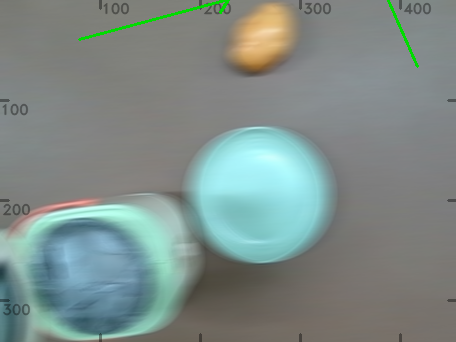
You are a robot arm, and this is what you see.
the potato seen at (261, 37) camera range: 53 cm.
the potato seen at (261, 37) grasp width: 9 cm.
